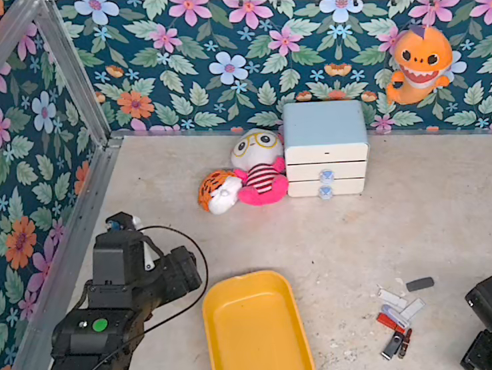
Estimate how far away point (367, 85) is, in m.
1.166
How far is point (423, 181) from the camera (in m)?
1.142
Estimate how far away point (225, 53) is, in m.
1.095
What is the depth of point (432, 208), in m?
1.095
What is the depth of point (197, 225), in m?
1.077
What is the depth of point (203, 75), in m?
1.134
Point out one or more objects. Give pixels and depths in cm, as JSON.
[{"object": "lilac white usb drive", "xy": [416, 305], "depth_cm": 93.4}, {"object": "yellow plastic storage tray", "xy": [261, 362], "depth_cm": 88.0}, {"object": "red usb flash drive", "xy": [386, 319], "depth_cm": 92.1}, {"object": "white usb flash drive", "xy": [387, 298], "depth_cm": 94.7}, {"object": "black silver swivel usb drive", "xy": [397, 344], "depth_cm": 88.5}, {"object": "pink owl plush toy", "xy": [259, 157], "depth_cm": 108.5}]
